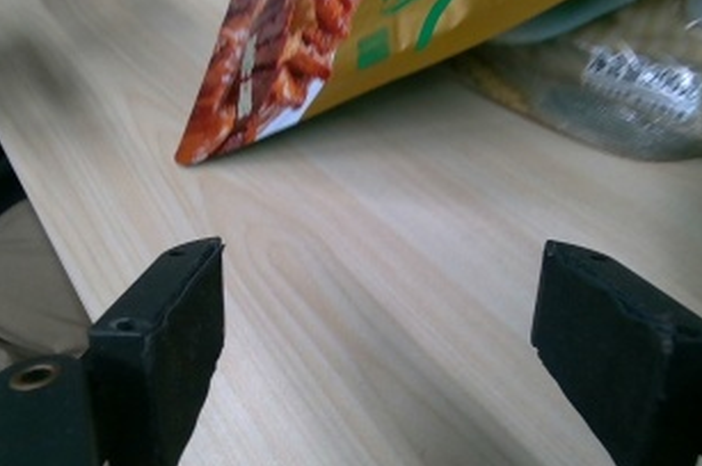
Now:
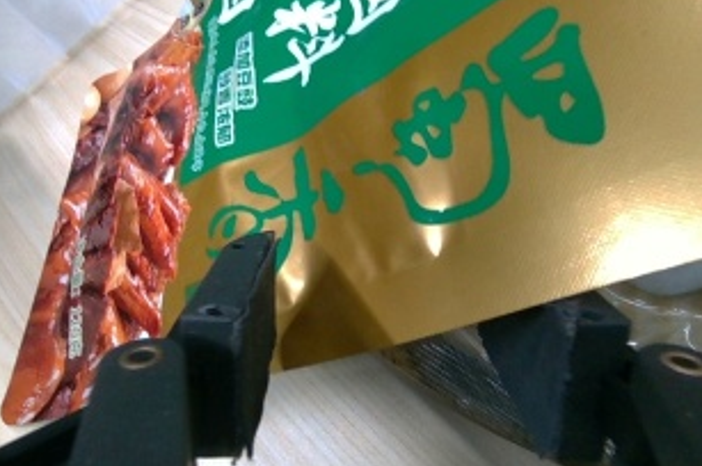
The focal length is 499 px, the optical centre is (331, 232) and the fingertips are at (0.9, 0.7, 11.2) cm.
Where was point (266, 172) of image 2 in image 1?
out of view
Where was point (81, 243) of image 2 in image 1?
[249, 43]
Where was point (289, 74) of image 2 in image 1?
out of view
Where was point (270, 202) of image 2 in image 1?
out of view
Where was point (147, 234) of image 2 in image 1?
[322, 16]
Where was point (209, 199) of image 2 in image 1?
out of view
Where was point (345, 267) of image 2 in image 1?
out of view
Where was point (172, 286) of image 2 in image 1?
[344, 44]
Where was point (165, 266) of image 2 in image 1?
[339, 32]
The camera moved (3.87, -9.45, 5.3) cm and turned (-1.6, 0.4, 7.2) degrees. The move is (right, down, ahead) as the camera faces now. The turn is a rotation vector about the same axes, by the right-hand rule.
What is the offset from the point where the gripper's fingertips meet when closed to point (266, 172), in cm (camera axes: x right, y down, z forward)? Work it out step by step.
Same point in image 1: out of view, so can't triangulate
Depth ≈ 11.0 cm
Right of the camera = (x − centre x) × depth ÷ focal length = (266 − 331) × 11.0 ÷ 499 = -1.4 cm
Down from the camera = (y − centre y) × depth ÷ focal length = (172 − 232) × 11.0 ÷ 499 = -1.3 cm
From the fingertips = (right, down, depth) − fingertips = (-1.4, -1.3, 11.0) − (0.9, 0.7, 11.2) = (-2.3, -2.0, -0.2) cm
If I closed now, would that point be between the fingertips? no
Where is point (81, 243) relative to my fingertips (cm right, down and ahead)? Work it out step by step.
Same point in image 1: (249, 43)
Lens distortion: small
Corrected for the turn = (249, 43) rotated by (1.6, -0.4, -7.2) degrees = (220, 39)
Shift in y = 39 − 243 = -204 px
Pixels from centre = 39 − 232 = -193 px
Depth = (focal length × move down − pixels from centre × move ahead) ÷ shift = (499 × (-9.45) − (-193) × 5.3) ÷ (-204) = (-4715.55 − (-1022.9)) ÷ (-204) = -3692.65 ÷ (-204) = 18.1 cm
Right of the camera = (x − centre x) × depth ÷ focal length = (81 − 331) × 18.1 ÷ 499 = -9.1 cm
Down from the camera = (y − centre y) × depth ÷ focal length = (243 − 232) × 18.1 ÷ 499 = 0.4 cm
From the fingertips = (right, down, depth) − fingertips = (-9.1, 0.4, 18.1) − (0.9, 0.7, 11.2) = (-10.0, -0.3, 6.9) cm
If I closed now, would that point be between the fingertips? no
